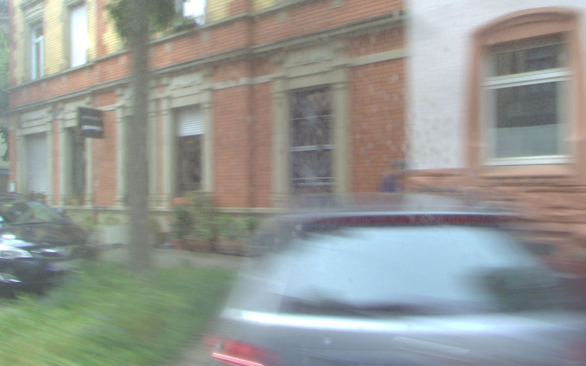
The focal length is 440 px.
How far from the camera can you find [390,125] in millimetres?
7968

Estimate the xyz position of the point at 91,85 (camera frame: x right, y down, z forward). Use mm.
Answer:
(-5984, -2764, 12856)

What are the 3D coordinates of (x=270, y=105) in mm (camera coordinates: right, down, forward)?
(-479, -1604, 9440)

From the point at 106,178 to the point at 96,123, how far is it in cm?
151

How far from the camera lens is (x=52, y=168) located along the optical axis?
1436cm

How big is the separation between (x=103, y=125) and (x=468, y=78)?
9.69 metres

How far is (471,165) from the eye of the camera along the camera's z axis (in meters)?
7.22

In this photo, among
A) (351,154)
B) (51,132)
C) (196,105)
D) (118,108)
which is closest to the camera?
(351,154)

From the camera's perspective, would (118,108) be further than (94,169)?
No

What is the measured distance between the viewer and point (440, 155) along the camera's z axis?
750cm

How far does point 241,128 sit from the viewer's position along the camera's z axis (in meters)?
9.73

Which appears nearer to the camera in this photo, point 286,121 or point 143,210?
point 143,210

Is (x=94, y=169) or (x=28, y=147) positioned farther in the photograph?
(x=28, y=147)

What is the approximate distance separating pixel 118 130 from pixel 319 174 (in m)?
6.45

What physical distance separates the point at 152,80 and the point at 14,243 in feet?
10.1

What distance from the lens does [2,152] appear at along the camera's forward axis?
1375 inches

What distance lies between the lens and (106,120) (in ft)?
41.1

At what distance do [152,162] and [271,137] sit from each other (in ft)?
15.1

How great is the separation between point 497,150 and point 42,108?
564 inches

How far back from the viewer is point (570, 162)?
6682 mm

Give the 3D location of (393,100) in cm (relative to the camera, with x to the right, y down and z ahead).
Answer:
(180, -142, 794)

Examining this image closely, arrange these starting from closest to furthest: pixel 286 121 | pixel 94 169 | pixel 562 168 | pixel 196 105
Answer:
pixel 562 168
pixel 286 121
pixel 196 105
pixel 94 169

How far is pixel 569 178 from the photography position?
6450mm
